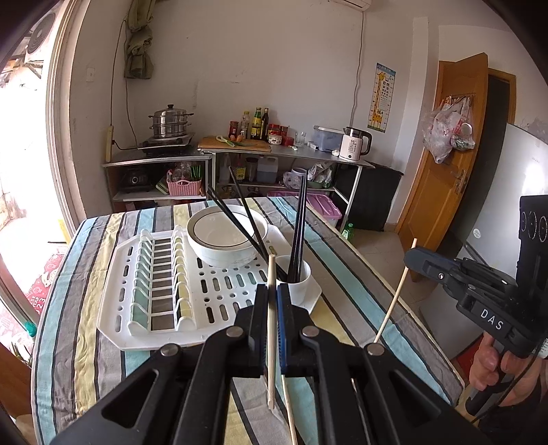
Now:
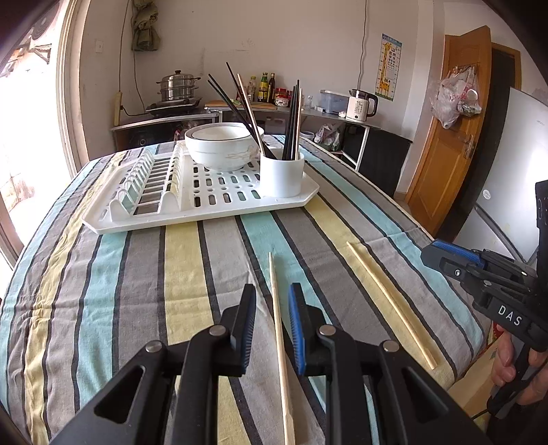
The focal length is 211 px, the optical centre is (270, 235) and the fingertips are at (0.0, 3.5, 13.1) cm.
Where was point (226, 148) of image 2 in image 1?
[232, 256]
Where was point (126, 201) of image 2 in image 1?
[138, 311]
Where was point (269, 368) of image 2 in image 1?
out of view
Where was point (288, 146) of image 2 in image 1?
[295, 261]
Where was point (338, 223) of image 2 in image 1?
[337, 328]
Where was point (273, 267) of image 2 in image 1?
[286, 385]
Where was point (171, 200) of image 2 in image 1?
[187, 322]
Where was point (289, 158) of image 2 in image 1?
[296, 275]
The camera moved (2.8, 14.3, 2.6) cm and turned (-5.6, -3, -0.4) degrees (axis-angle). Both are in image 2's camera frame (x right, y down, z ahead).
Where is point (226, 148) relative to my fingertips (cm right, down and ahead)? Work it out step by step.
Match in image 1: (232, 256)
Lens distortion: too large to triangulate
Depth ≈ 32.0 cm
Right of the camera ≈ -7.2 cm
Down from the camera ≈ -14.3 cm
Offset = (right, down, depth) - fingertips = (-7.2, -14.3, 32.0) - (0.0, 3.5, 13.1) = (-7.2, -17.8, 18.9) cm
Is that point where the fingertips would close? no
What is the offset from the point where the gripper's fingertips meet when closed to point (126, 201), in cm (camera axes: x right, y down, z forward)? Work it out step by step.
Match in image 1: (138, 311)
Lens distortion: too large to triangulate
Depth ≈ 26.1 cm
Right of the camera ≈ -21.8 cm
Down from the camera ≈ -5.2 cm
Offset = (right, down, depth) - fingertips = (-21.8, -5.2, 26.1) - (0.0, 3.5, 13.1) = (-21.8, -8.7, 13.0) cm
Is that point where the fingertips would close? no
